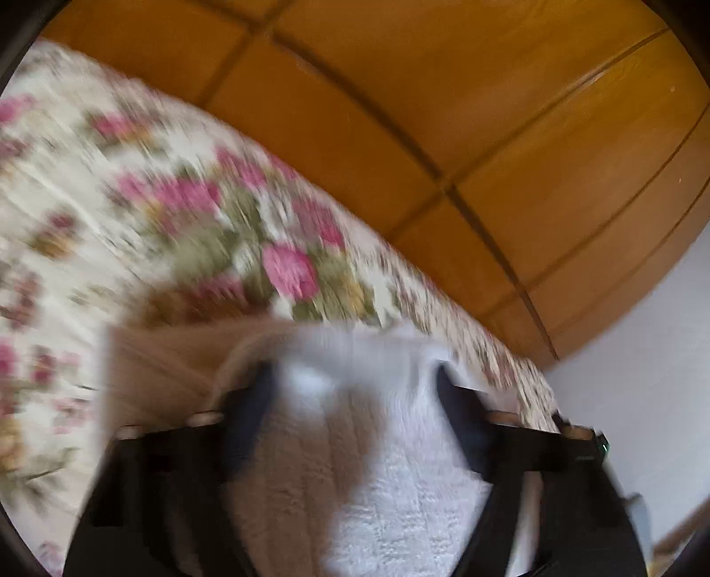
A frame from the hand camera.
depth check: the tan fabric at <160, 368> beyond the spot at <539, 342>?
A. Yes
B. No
B. No

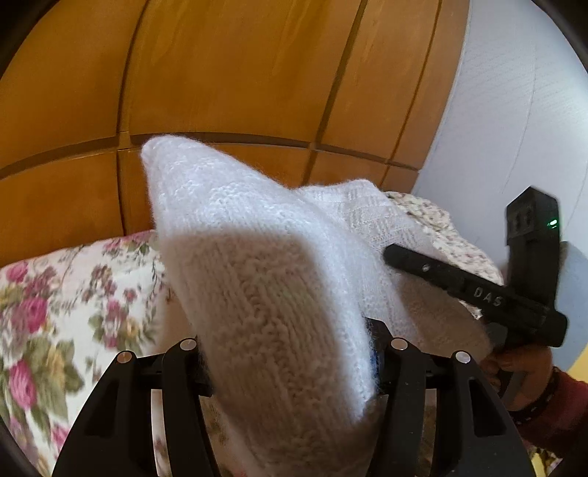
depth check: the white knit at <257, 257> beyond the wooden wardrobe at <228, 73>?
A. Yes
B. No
B. No

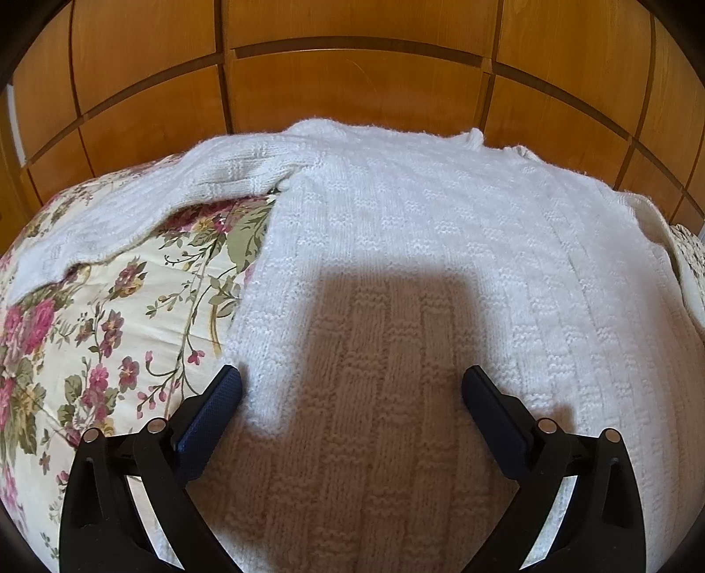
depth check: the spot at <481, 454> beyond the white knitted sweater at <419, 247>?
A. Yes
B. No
B. No

